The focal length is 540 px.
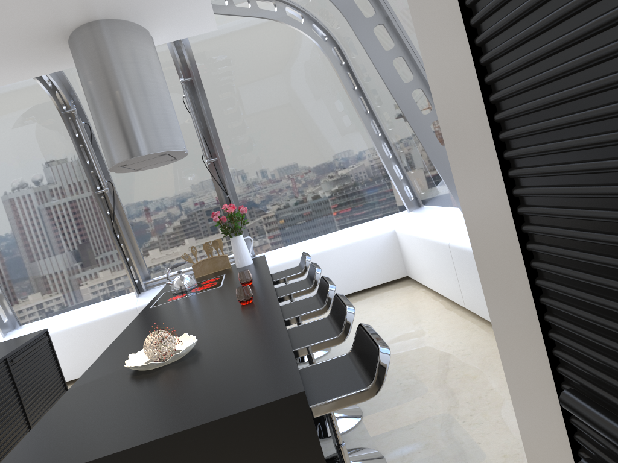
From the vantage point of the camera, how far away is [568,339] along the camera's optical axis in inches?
32.9

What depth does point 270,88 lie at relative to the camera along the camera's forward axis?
595 cm

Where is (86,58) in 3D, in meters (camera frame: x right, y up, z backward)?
(-1.55, 1.20, -3.71)

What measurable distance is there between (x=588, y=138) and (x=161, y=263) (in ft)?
20.2

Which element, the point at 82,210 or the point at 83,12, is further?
the point at 82,210

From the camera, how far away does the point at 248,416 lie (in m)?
1.58

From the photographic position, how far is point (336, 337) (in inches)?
95.0

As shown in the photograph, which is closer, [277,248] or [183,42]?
[183,42]

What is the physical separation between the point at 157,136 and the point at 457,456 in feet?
9.26

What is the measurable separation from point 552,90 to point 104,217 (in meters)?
5.68

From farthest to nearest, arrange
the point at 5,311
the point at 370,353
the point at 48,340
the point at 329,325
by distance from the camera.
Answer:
the point at 5,311 → the point at 48,340 → the point at 329,325 → the point at 370,353

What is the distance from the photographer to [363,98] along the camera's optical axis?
241 inches

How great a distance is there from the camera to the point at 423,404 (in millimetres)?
3150

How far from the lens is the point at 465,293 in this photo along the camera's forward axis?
4.40m

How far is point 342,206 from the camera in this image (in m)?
6.58

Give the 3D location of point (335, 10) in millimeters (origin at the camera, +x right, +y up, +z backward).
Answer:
(252, 2121, -5132)

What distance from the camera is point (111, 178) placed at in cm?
595

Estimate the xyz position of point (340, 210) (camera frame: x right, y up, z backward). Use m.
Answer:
(0.39, 0.26, -6.59)

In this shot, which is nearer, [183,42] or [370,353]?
[370,353]

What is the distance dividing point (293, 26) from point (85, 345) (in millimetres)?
4082

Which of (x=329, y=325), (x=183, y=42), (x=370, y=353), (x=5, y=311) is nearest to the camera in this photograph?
(x=370, y=353)

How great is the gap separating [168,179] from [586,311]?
5.72 m

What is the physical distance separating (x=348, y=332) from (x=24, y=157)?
477 centimetres
